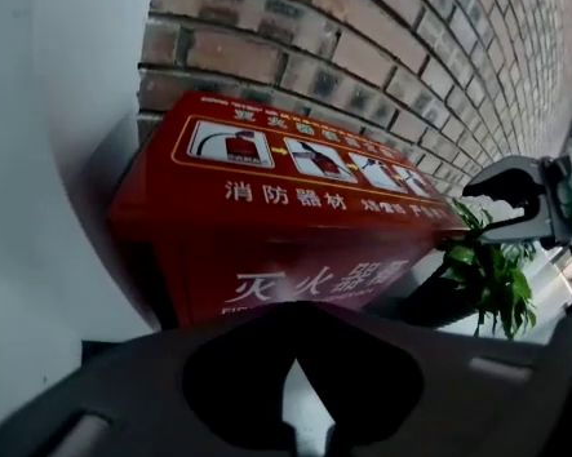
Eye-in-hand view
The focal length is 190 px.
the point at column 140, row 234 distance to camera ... 81 mm.
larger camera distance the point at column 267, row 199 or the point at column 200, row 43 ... The point at column 200, row 43.
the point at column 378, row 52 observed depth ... 211 mm.
